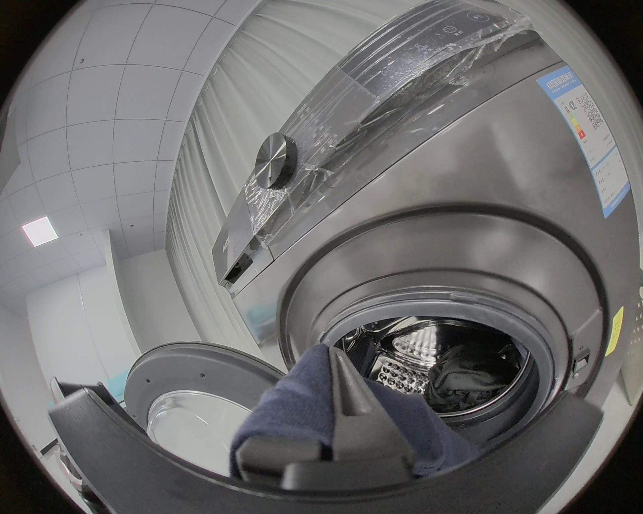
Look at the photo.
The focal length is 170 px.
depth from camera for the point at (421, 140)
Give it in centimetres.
9.6 cm
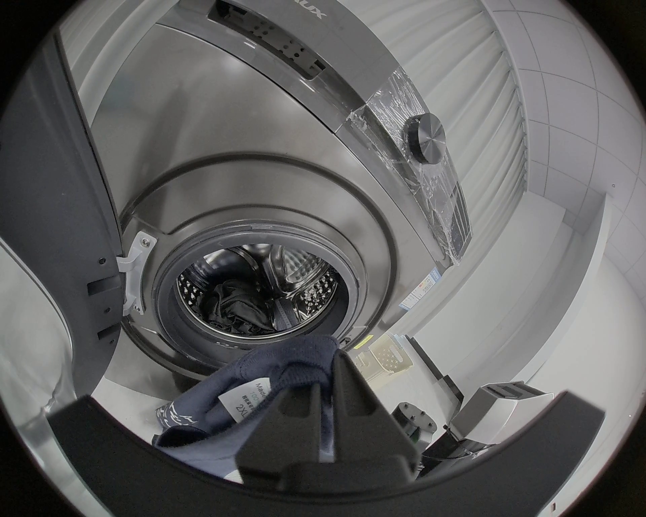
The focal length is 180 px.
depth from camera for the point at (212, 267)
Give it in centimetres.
47.8 cm
